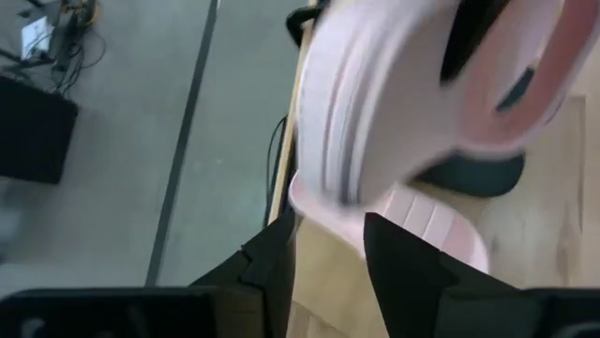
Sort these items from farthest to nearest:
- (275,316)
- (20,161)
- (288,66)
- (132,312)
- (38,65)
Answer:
1. (38,65)
2. (20,161)
3. (288,66)
4. (275,316)
5. (132,312)

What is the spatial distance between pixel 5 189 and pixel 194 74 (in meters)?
1.959

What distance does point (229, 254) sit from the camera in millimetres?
1515

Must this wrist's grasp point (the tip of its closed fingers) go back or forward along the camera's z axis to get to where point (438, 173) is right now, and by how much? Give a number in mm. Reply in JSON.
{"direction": "forward", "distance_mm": 256}

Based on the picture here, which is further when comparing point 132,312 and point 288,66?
point 288,66

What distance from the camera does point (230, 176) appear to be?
1.641 metres

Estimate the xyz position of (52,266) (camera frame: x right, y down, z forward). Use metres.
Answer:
(-1.695, 0.636, 2.039)

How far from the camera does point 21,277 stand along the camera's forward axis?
212.9 centimetres

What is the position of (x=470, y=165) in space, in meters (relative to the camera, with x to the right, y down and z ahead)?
(0.196, -0.008, 0.354)

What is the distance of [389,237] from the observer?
0.083 meters

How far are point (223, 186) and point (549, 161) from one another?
4.816ft

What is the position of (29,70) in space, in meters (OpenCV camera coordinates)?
(-2.350, -0.872, 2.587)

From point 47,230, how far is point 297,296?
99.80 inches

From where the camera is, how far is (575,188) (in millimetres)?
359

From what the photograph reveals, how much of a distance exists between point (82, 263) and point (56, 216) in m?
0.488

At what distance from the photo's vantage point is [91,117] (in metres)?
2.289

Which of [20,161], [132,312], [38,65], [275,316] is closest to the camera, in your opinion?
[132,312]

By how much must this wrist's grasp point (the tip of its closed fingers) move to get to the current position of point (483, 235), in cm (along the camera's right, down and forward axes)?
(21.9, 6.1, 27.3)

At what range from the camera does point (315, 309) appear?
0.395 meters

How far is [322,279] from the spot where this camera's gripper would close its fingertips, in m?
0.316

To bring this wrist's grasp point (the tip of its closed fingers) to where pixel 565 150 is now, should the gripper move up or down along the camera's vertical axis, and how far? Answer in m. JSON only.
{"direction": "up", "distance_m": 0.046}

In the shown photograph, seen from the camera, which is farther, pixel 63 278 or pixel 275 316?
pixel 63 278

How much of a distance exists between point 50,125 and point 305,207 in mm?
2613

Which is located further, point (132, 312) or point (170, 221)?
point (170, 221)

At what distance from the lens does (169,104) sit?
78.18 inches

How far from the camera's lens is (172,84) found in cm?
202.9

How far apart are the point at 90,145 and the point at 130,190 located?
627 millimetres
